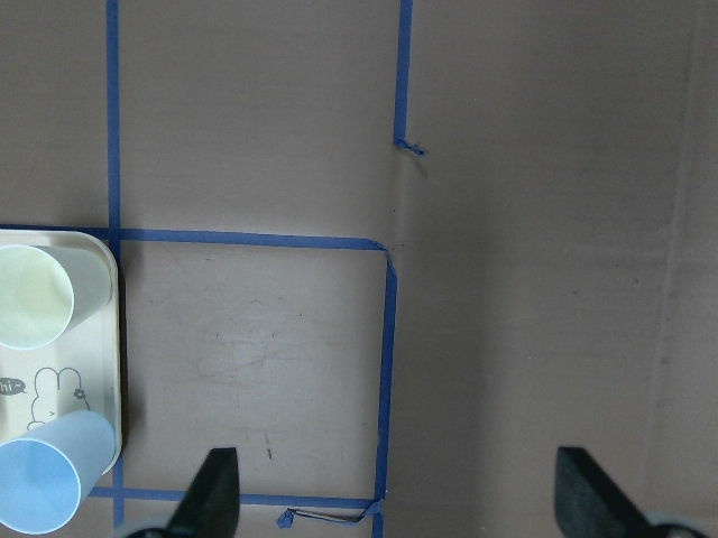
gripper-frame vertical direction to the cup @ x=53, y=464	down
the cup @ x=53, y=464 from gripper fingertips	42.3 cm
